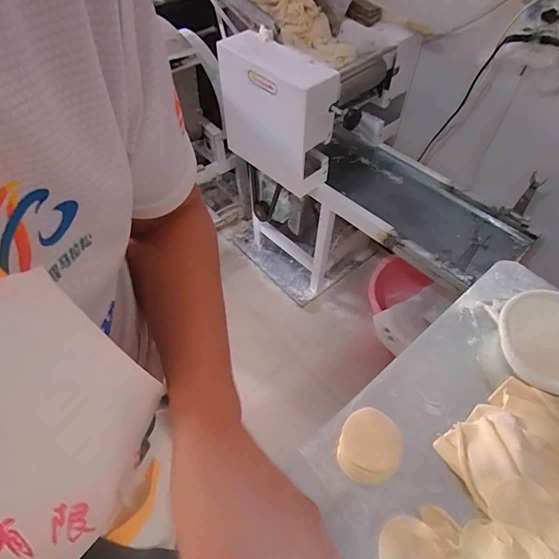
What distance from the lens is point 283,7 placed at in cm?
112.5

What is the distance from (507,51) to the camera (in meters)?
0.969

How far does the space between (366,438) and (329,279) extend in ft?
4.135

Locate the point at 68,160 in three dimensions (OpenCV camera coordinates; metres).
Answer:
(-0.107, -0.061, 0.201)

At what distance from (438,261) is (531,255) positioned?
1.222 feet

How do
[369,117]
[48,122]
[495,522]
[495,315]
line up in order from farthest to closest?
[369,117] > [495,315] > [495,522] > [48,122]

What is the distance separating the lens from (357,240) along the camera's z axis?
1888 mm

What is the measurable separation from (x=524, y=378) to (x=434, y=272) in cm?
52.9

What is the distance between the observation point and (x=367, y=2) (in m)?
1.102

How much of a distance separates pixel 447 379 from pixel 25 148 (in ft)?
2.246

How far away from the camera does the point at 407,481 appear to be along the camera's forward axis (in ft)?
1.904

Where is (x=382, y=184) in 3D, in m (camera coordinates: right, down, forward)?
(0.383, -0.353, 1.474)

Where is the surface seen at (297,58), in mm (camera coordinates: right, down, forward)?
(47, -587, 1052)

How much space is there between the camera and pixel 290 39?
1139mm

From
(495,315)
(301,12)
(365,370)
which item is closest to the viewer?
(495,315)

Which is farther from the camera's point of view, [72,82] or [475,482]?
[475,482]

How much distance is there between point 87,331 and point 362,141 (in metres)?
1.417

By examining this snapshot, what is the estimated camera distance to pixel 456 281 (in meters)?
1.104

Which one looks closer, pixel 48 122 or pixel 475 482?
pixel 48 122

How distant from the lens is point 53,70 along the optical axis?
0.600 feet

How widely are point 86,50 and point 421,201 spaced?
4.573 feet

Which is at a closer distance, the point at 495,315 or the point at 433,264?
the point at 495,315

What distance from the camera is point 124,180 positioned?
0.244m
